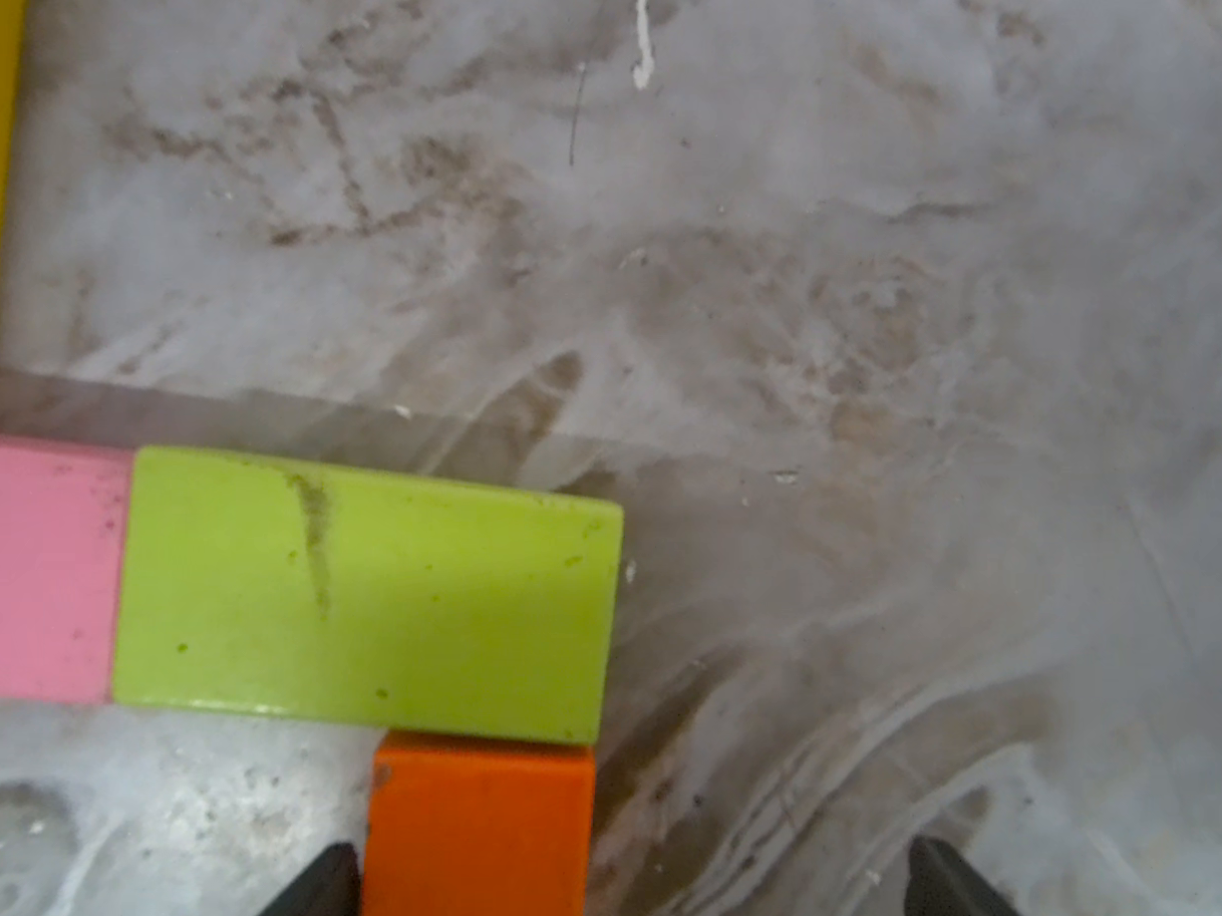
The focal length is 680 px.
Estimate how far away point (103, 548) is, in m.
0.081
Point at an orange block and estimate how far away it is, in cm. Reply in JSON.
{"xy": [483, 809], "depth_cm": 8.7}
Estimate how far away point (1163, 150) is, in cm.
11.1
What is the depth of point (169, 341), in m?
0.095
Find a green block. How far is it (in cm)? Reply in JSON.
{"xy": [348, 595], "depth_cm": 8.4}
